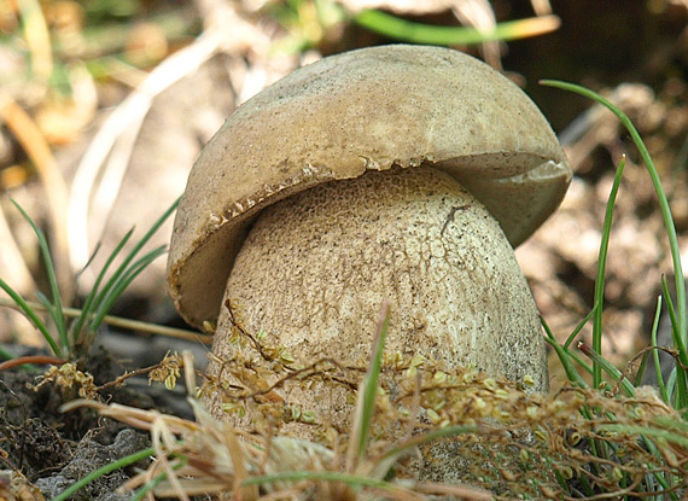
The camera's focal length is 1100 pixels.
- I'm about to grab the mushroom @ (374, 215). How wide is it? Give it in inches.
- Maybe 3.4 inches.
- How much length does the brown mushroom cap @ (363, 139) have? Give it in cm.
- It's 7.6 centimetres long.
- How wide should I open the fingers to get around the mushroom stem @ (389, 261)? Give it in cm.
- I'd put it at 6.4 centimetres.
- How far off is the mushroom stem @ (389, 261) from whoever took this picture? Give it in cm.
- Roughly 23.3 centimetres.
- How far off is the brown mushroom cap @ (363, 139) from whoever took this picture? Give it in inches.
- 8.6 inches from the camera.
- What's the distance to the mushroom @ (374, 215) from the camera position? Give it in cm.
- I'd estimate 23.8 centimetres.
